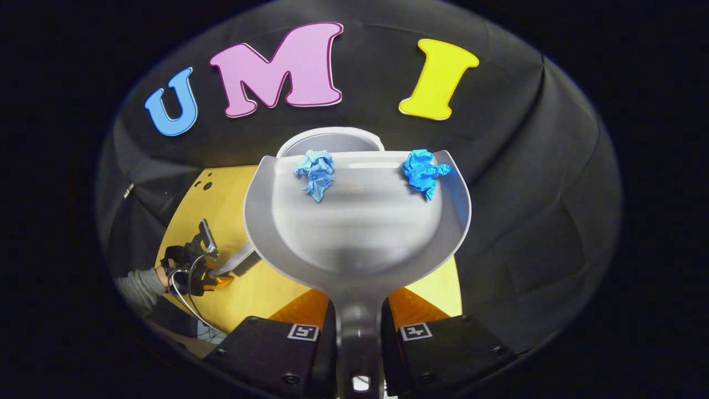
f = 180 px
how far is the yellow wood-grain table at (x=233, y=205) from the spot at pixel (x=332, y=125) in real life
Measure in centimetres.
Roughly 46.0cm.
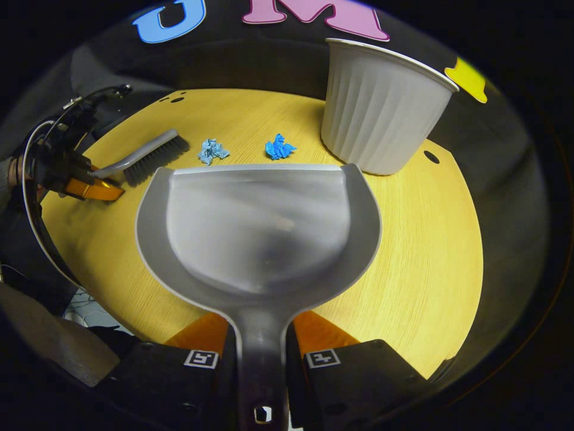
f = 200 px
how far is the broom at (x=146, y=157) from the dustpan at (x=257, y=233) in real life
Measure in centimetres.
Roughly 32.7cm.
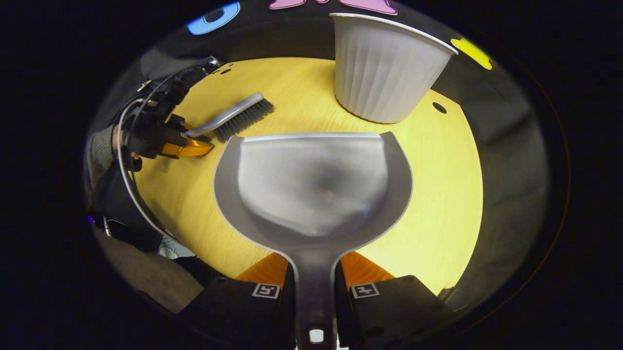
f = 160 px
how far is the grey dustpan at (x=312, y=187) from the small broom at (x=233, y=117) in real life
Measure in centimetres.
Roughly 23.5cm.
